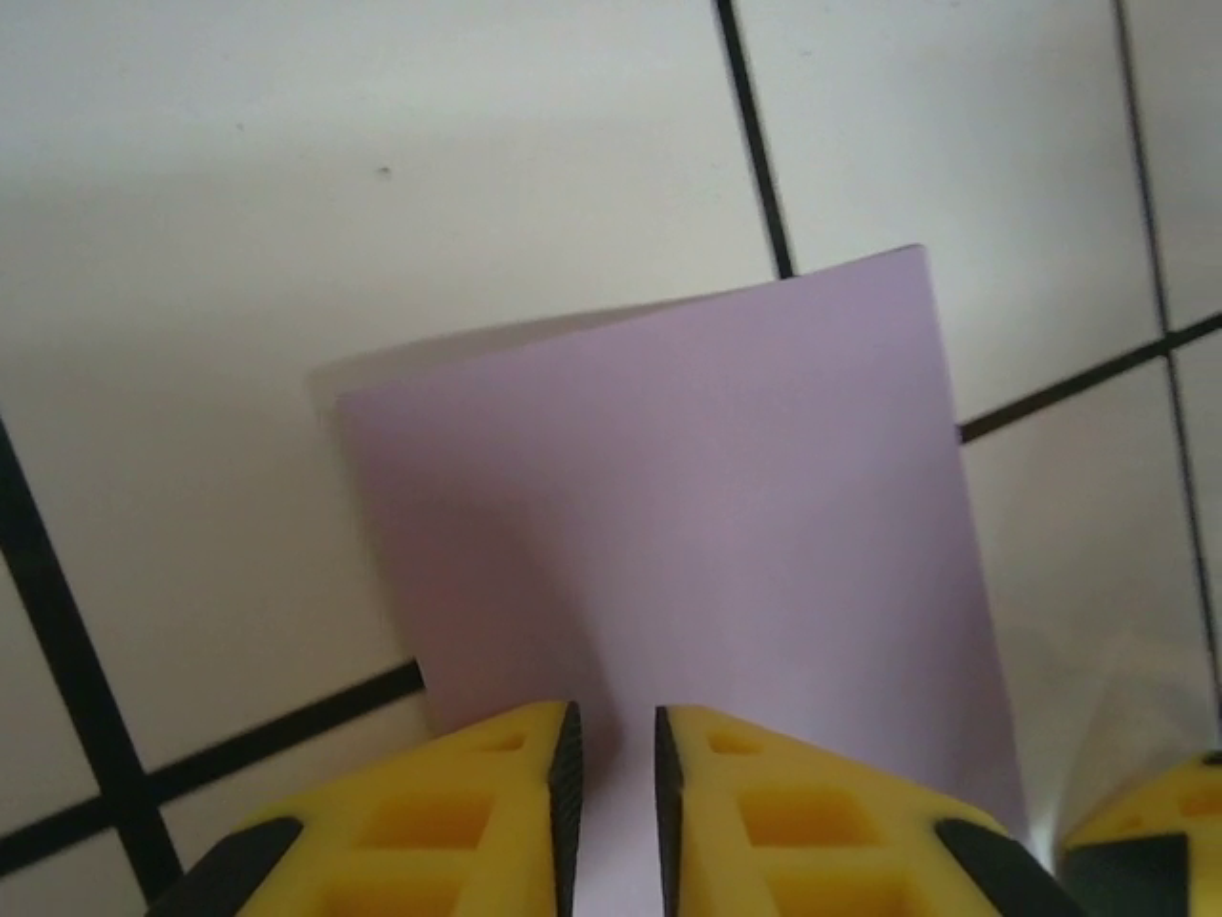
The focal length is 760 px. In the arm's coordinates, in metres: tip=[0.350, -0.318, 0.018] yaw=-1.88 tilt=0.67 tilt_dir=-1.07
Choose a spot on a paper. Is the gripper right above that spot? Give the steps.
Paper: pixel (697, 501)
Going straight down, the gripper lands at: (591, 720)
Gap right in the picture ~ 0.016 m
Gap up in the picture ~ 0.029 m
Picture right, in the arm's axes = (cos(yaw), sin(yaw)) = (cos(-1.88), sin(-1.88)) = (-0.304, -0.953)
Picture up, in the arm's axes = (-sin(yaw), cos(yaw)) = (0.953, -0.304)
Move = gap right * picture right + gap up * picture up = 0.016 * (-0.304, -0.953) + 0.029 * (0.953, -0.304) = (0.023, -0.024) m
New position = tip + move = (0.350, -0.318) + (0.023, -0.024) = (0.373, -0.342) m
Length of the move = sqrt(0.023**2 + (-0.024)**2) = 0.033 m
Lined up (within 0.02 m)? 0.033 >= 0.02, so no
